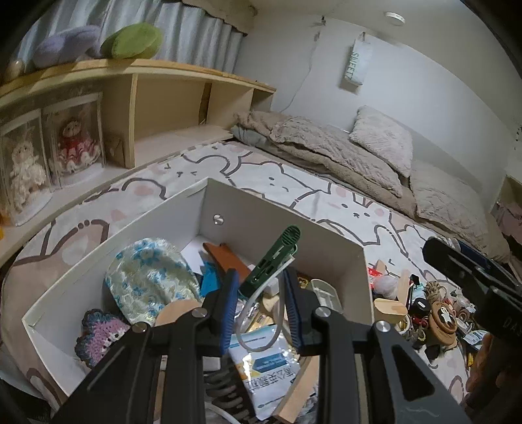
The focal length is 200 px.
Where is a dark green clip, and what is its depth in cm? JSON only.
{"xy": [271, 261], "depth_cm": 11.5}
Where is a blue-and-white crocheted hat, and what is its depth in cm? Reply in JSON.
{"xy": [147, 277], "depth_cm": 17.5}
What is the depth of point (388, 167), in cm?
82.0
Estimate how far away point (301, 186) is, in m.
0.67
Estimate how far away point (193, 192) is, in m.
0.27
